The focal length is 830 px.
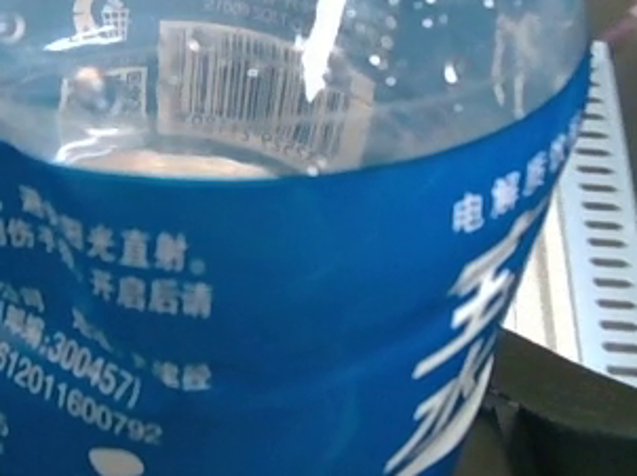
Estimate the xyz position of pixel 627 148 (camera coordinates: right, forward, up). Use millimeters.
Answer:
(169, 491, 51)

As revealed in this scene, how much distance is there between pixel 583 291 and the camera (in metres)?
0.45

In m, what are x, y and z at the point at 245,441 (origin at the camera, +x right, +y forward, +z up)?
(-0.006, 0.063, -0.015)

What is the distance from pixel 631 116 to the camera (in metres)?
0.50

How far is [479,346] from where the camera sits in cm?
7.2

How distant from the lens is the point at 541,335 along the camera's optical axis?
0.44 meters

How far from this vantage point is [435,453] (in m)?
0.08

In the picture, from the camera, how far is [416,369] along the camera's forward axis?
6.7cm

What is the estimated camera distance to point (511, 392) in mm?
83

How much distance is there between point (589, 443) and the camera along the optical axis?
6.7 centimetres

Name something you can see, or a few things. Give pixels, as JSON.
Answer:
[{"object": "blue-labelled bottle", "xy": [199, 272]}]
